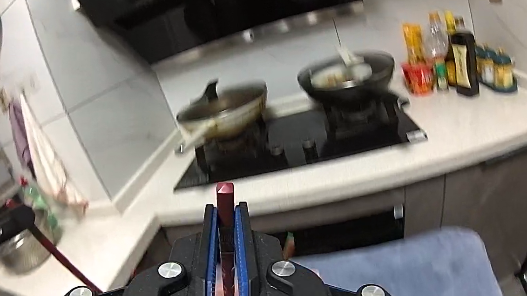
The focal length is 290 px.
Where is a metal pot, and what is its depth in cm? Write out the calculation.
Position in the image: (224, 114)
Opposite edges: (178, 123), (266, 94)
Size in the image = sqrt((266 - 178)^2 + (123 - 94)^2) = 93 px
Real size ≈ 29.3 cm
Distance = focal length * real size / size in the image = 290 * 29.3 / 93 = 91.4 cm
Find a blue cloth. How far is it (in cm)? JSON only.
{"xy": [438, 273], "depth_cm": 35.8}
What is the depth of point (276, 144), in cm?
92.2
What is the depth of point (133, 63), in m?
1.09
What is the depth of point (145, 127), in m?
1.09
